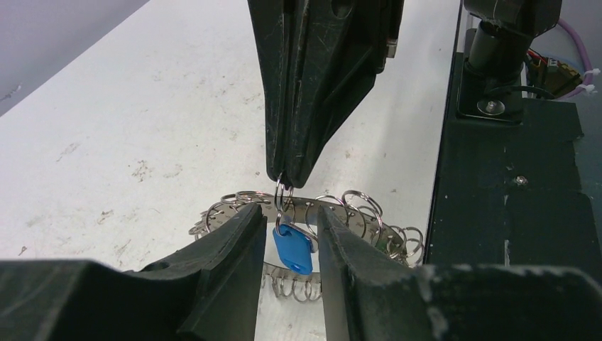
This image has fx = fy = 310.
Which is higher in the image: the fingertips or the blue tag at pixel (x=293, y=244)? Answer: In the image, the fingertips appear higher than the blue tag at pixel (x=293, y=244).
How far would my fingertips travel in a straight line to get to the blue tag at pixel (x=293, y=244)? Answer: That's about 2.0 centimeters.
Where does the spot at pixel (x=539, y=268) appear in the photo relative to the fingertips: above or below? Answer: In the photo, the spot at pixel (x=539, y=268) is below the fingertips.
